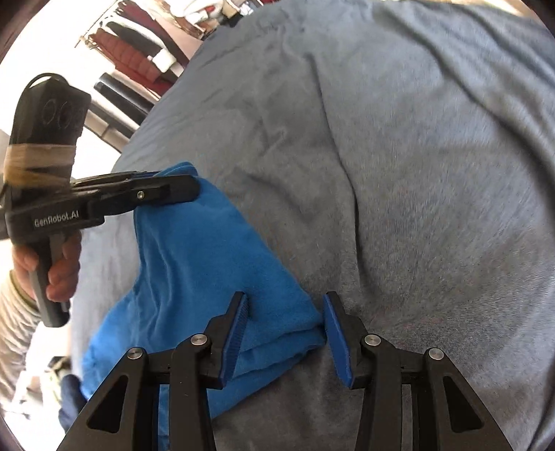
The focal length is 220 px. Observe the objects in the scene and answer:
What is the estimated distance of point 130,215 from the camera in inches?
14.77

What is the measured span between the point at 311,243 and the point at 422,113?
4.72 inches

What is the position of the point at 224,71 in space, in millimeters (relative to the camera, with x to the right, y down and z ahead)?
(-133, -384, 452)

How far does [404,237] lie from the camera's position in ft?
0.314

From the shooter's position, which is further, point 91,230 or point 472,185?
point 91,230

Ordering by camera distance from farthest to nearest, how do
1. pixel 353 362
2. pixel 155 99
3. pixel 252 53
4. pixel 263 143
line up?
1. pixel 155 99
2. pixel 252 53
3. pixel 263 143
4. pixel 353 362

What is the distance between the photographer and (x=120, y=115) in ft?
3.971

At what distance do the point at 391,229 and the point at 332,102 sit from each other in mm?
123

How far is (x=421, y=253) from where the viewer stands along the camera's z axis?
0.088 m

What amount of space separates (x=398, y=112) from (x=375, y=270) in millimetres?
115

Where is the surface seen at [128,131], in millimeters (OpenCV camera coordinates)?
(-1131, -723, 1323)

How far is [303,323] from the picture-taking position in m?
0.101

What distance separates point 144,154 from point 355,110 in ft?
1.919

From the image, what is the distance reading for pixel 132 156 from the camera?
67.5 cm

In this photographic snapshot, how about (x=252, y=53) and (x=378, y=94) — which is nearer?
(x=378, y=94)

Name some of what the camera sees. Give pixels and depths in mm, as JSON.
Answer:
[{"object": "grey-blue blanket", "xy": [408, 169], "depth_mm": 108}, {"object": "blue fleece pants", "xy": [205, 263], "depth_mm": 125}]

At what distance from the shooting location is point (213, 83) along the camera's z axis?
1.449 feet

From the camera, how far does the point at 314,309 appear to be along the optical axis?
0.105 meters
